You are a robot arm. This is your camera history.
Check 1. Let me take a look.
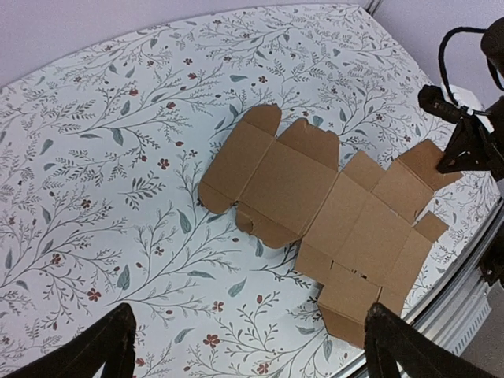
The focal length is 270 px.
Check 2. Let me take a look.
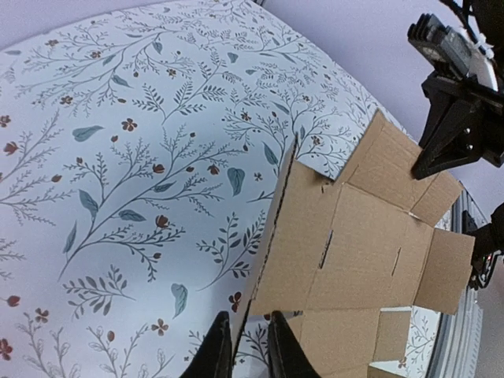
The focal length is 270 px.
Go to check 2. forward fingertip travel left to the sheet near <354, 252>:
9.4 centimetres
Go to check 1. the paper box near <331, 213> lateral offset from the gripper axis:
right 10.6 centimetres
